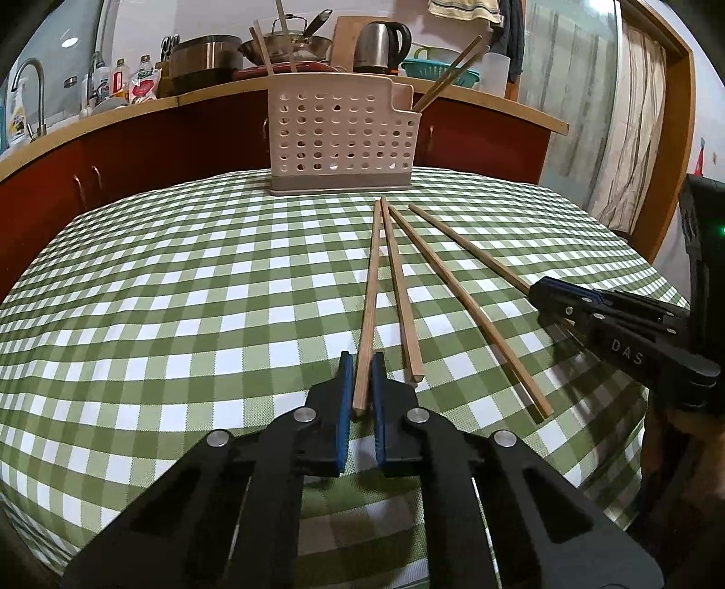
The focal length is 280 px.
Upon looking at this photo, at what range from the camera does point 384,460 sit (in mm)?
64

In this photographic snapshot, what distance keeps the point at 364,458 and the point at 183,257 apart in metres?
0.204

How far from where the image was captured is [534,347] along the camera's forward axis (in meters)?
0.148

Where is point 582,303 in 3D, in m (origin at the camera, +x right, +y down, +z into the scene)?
(0.127, 0.006, 0.124)

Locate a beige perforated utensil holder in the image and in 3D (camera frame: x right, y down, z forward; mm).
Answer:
[340,136], at (-25, -176, 279)

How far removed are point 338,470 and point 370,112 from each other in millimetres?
325

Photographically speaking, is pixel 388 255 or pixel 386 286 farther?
pixel 388 255

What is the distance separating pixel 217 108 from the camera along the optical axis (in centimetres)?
59.4

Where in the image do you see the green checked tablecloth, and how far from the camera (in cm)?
(180, 294), 16.2 cm

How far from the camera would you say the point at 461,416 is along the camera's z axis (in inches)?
4.45

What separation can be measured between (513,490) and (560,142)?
1816mm

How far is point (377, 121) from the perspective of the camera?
0.278 metres

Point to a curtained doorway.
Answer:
[634,136]

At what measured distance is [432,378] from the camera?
130 mm

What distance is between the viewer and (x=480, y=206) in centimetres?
33.5

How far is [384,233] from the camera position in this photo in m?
0.243

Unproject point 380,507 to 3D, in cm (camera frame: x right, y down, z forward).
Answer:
(0.7, 7.9, 8.1)

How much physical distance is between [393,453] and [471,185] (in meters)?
0.444

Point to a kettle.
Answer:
(384, 46)

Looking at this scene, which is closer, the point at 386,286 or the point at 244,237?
the point at 386,286
